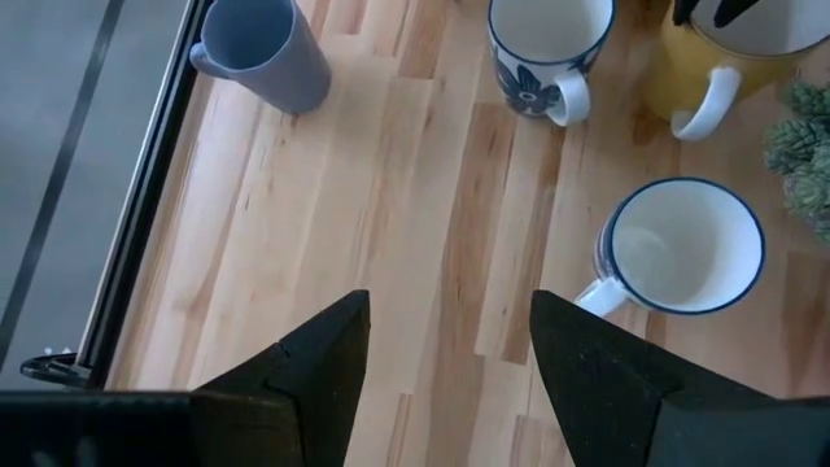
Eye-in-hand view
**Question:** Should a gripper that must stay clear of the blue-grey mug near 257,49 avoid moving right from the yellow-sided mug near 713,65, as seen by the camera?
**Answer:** no

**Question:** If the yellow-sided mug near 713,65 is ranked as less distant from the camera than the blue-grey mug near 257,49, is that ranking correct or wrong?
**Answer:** correct

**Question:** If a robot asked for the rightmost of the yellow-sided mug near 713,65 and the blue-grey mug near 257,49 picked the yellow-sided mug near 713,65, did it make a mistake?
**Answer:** no

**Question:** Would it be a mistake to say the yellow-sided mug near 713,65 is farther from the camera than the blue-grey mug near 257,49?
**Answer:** yes

